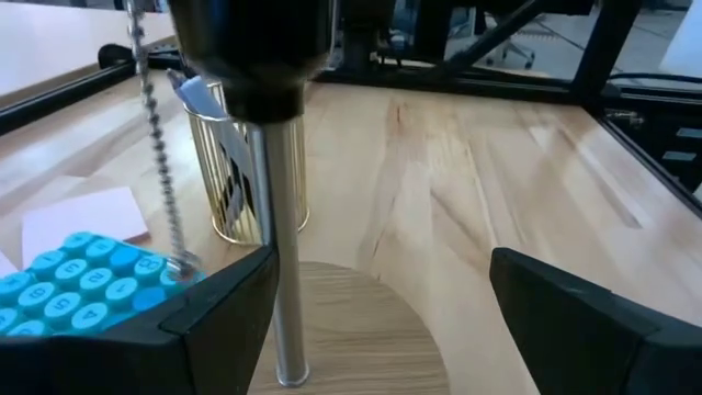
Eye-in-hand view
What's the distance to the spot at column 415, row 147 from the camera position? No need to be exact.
about 41 centimeters
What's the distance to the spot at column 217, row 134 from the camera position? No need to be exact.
about 23 centimeters
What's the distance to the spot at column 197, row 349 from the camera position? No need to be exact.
about 6 centimeters
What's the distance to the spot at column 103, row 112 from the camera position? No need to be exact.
about 46 centimeters
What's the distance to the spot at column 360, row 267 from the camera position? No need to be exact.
about 25 centimeters
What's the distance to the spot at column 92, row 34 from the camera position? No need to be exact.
about 76 centimeters
